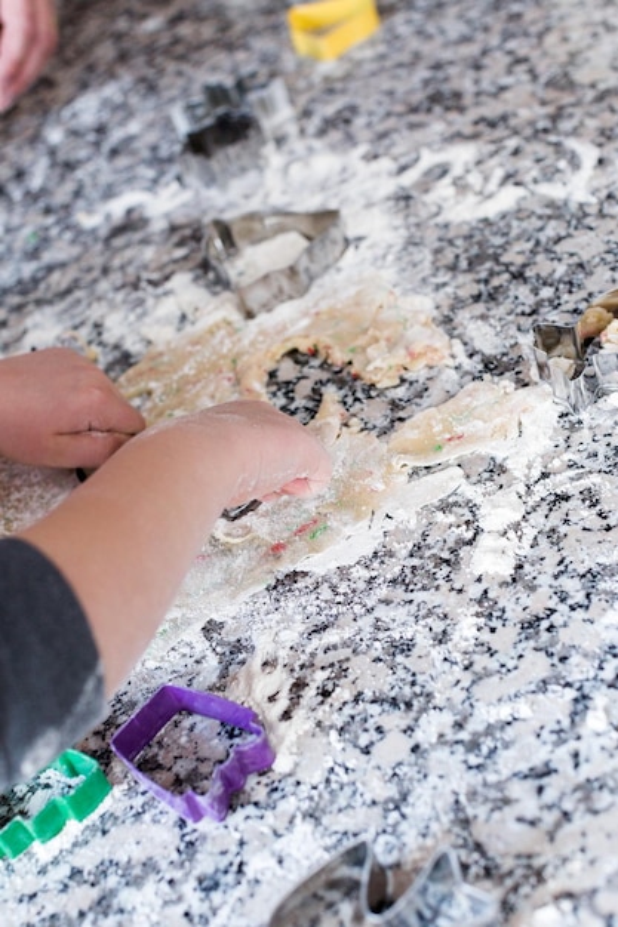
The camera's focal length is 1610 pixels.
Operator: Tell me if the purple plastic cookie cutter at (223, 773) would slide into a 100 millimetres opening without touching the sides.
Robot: yes
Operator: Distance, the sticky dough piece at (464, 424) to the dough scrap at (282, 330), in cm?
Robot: Around 17.9 centimetres.
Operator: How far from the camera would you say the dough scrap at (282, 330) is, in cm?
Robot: It's 102.7 centimetres away.
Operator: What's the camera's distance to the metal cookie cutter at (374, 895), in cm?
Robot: 69.7 centimetres or so.
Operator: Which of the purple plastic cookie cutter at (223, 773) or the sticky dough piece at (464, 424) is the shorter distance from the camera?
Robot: The purple plastic cookie cutter, by the look of it.
